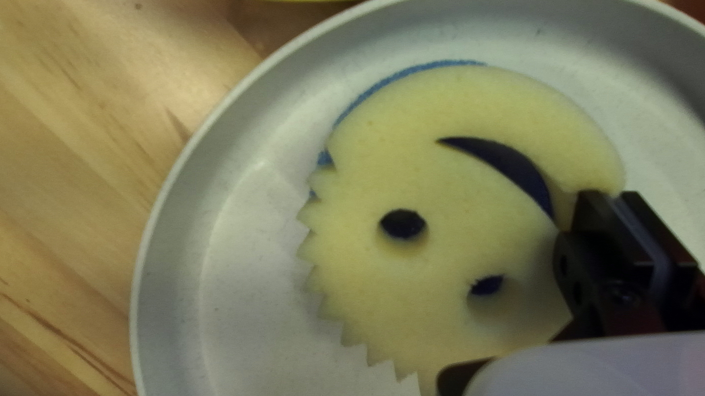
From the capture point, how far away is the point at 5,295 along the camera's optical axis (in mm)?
207

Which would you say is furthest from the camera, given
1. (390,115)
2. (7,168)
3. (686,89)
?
(7,168)

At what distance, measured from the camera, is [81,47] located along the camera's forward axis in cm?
18.4

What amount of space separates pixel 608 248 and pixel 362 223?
72mm

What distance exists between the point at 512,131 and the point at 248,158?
0.09 metres

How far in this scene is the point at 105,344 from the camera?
0.21m

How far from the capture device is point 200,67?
0.18m

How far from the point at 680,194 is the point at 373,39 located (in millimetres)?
126

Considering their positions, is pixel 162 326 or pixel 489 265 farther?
pixel 162 326

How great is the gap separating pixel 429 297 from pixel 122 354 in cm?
12.8

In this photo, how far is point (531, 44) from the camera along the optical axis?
0.17 meters

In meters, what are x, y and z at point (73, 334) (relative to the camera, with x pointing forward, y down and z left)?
(0.210, 0.054, 0.108)

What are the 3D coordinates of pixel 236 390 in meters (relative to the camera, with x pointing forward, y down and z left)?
(0.209, 0.078, 0.046)

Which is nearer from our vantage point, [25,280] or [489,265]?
[489,265]

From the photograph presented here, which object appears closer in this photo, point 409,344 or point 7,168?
point 409,344

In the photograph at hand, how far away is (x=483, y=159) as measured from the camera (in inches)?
5.97

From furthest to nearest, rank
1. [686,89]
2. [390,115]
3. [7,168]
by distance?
[7,168] → [686,89] → [390,115]

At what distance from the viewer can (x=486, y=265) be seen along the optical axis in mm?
160

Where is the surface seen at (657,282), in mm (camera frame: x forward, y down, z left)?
(111, 19, -69)

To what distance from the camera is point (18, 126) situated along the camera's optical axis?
19.1 cm

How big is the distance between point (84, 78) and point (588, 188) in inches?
6.57

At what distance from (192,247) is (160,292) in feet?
0.06

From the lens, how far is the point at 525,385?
7.0 cm
